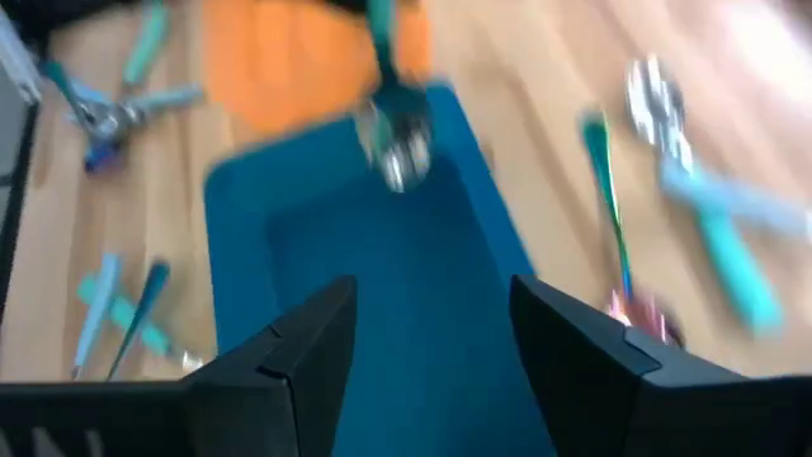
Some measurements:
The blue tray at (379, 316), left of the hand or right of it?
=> left
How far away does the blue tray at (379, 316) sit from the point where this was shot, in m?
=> 0.292
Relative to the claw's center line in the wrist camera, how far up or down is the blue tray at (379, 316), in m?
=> down: 0.106
